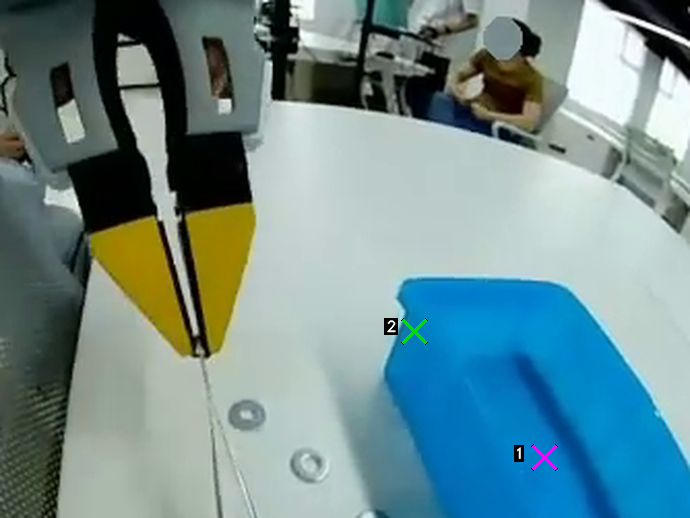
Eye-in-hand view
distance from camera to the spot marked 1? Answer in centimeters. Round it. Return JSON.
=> {"value_cm": 19}
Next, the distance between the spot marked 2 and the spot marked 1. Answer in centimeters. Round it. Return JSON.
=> {"value_cm": 10}
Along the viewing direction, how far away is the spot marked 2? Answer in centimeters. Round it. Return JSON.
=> {"value_cm": 18}
